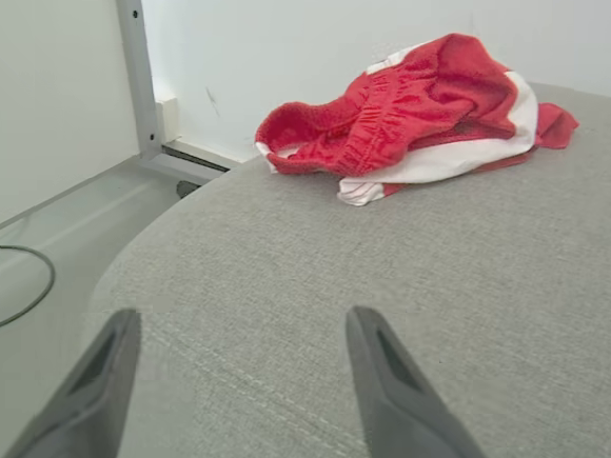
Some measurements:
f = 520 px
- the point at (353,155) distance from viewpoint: 31.3 cm
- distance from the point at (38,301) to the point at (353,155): 63.3 cm
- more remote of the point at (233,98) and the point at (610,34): the point at (233,98)
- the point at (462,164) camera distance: 34.7 cm
